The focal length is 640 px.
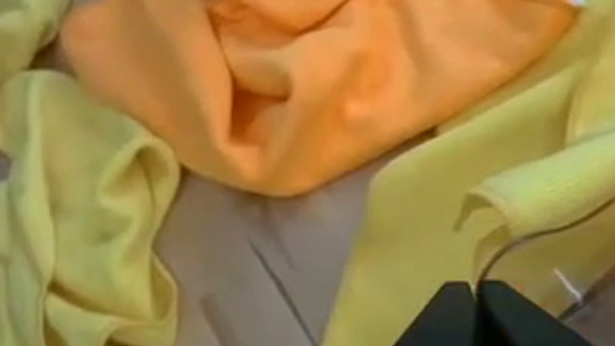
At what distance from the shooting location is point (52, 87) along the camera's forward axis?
0.476m

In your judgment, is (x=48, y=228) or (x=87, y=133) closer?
(x=48, y=228)

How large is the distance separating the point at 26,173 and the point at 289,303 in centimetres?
18.8

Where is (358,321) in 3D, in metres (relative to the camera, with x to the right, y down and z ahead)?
(0.027, 0.077, 0.333)

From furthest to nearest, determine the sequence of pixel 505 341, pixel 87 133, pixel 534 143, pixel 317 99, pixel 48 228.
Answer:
pixel 87 133 > pixel 48 228 > pixel 317 99 > pixel 534 143 > pixel 505 341

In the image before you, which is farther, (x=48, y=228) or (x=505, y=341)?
(x=48, y=228)

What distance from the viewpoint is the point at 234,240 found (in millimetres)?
390

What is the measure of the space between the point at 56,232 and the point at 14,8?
0.183 meters

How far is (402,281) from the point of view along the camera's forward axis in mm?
332

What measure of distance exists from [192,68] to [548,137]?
209 millimetres

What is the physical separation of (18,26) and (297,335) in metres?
0.307

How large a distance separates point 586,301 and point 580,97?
0.343ft

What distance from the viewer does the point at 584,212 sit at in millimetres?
220

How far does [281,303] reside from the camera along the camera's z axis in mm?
360

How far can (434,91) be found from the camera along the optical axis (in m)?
0.361

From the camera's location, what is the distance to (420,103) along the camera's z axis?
1.188 ft

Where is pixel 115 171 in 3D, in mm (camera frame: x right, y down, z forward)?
(-107, 0, 396)

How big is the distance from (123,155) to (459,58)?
0.661 ft

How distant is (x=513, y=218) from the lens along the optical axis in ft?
0.709

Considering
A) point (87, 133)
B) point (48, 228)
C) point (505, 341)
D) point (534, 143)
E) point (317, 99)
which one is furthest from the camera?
point (87, 133)

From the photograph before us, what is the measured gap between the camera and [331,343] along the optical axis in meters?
0.335

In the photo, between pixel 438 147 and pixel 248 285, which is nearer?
pixel 438 147

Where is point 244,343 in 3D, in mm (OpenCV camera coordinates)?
(-33, 93, 359)
